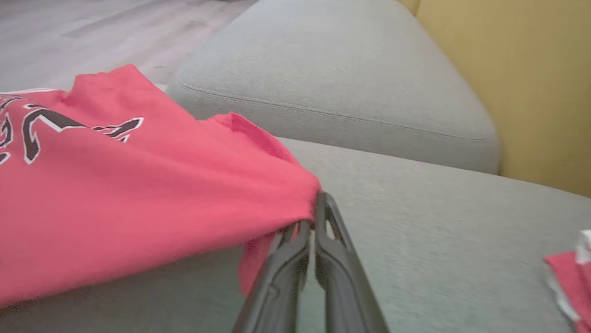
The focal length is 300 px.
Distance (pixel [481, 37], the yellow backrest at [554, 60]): 10.3 in
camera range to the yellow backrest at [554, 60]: 16.5 in
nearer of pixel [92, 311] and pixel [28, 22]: pixel [92, 311]
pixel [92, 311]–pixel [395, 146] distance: 16.0 in
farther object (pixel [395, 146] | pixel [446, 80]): pixel [446, 80]
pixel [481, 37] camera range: 25.4 in
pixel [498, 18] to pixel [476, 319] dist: 26.1 in
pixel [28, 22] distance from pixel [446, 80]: 77.0 in
